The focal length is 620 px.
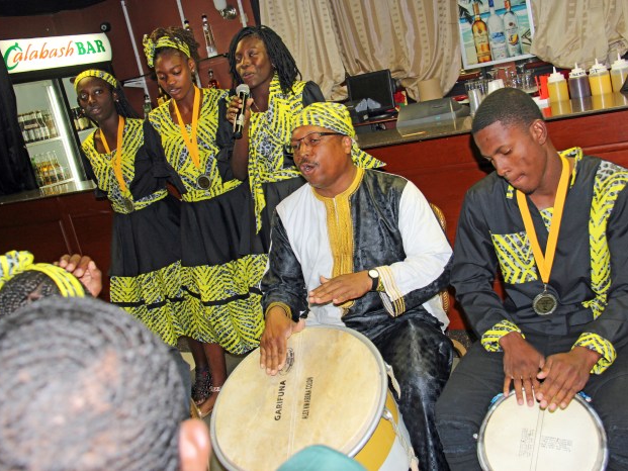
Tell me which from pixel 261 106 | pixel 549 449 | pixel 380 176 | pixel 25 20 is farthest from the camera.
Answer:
pixel 25 20

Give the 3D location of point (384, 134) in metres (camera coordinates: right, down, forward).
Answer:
(0.43, -0.61, 3.75)

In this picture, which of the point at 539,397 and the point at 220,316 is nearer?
the point at 539,397

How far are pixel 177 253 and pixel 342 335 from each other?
1786mm

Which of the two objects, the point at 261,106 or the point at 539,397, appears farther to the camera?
the point at 261,106

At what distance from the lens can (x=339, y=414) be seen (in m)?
1.78

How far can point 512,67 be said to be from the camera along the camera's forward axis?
5.38m

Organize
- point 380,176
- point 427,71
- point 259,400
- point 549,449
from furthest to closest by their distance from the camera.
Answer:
point 427,71 → point 380,176 → point 259,400 → point 549,449

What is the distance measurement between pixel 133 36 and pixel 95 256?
14.4 feet

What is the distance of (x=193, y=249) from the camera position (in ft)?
11.0

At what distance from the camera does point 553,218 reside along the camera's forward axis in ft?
6.93

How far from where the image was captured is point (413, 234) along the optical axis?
7.86 feet

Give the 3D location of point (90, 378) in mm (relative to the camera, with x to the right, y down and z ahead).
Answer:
(-251, 161, 696)

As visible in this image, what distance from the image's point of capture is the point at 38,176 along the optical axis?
7094mm

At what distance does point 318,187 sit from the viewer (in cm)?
253

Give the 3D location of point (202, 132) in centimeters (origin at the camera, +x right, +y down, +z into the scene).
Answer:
(-58, -54, 323)

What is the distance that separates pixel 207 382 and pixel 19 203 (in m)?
2.26

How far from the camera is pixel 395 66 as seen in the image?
257 inches

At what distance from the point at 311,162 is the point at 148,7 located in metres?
6.22

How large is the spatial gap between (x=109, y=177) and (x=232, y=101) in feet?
2.91

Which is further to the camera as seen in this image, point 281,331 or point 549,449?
point 281,331

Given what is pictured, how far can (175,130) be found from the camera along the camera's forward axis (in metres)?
3.26

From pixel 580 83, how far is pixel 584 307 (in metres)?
1.82
